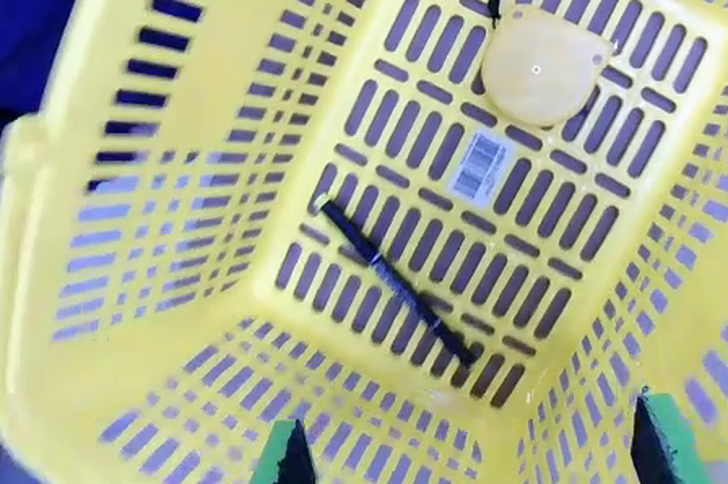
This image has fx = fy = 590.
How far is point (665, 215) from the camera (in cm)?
28.5
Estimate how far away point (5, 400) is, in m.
0.19
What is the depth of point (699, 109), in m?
0.29
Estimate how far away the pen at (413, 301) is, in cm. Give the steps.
True span: about 13.0 cm
Edge pixels: (319, 199), (470, 363)
Apparent span = sqrt((470 - 319)^2 + (363 - 199)^2) = 223 px
Depth = focal length * true span / apparent span = 590 * 13.0 / 223 = 34.4 cm
